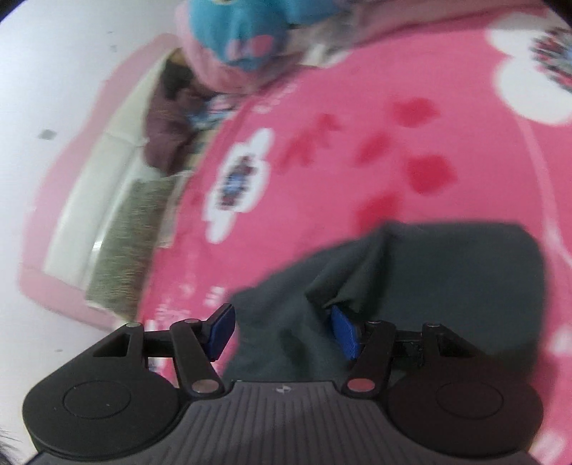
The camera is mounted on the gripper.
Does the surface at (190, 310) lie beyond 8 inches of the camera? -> Yep
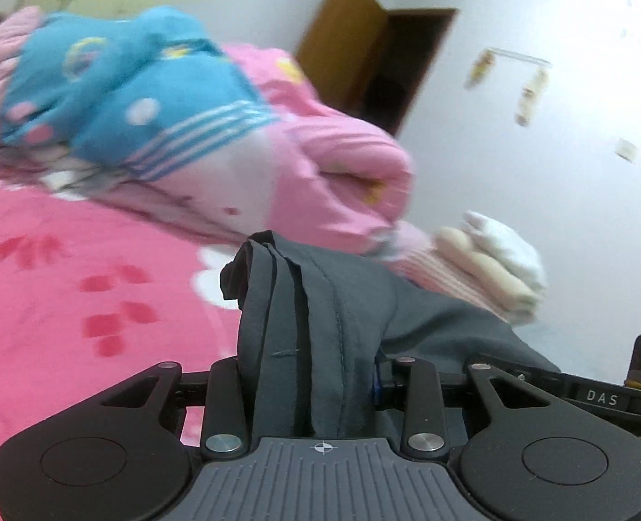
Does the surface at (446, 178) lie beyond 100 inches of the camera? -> Nope
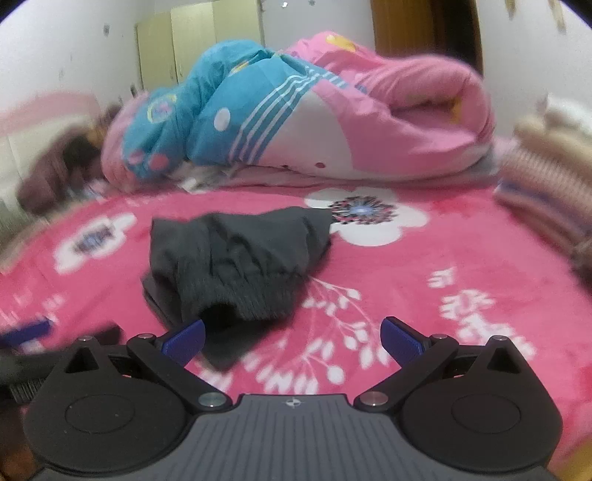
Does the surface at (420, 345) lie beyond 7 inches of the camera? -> Nope
